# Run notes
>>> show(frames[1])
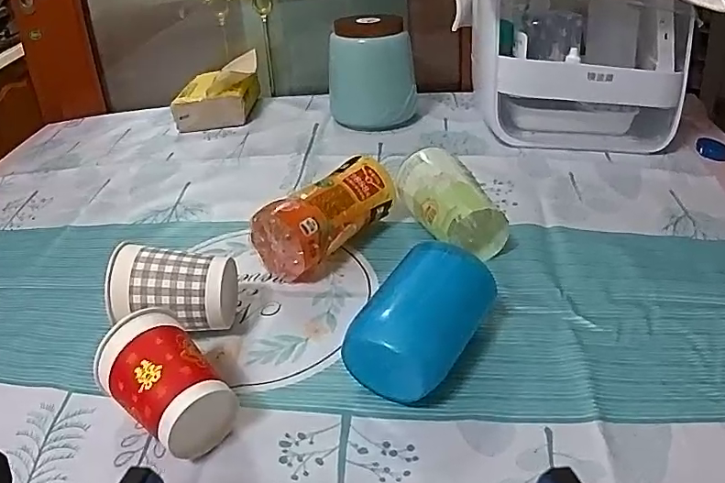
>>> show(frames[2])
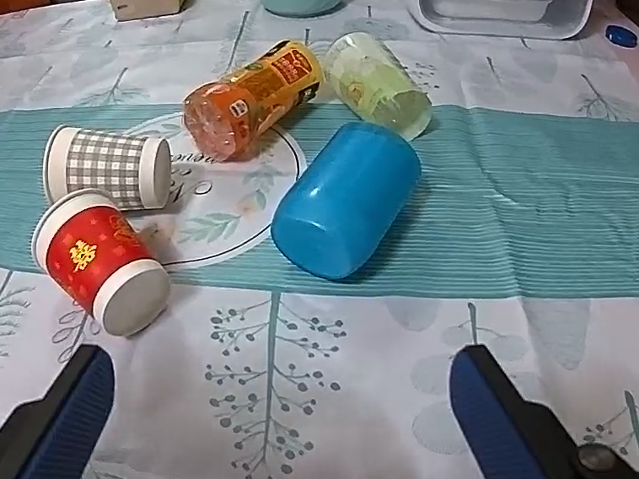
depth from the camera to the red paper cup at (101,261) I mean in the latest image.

approximately 0.287 metres

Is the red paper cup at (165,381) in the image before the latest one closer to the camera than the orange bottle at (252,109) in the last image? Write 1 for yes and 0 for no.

1

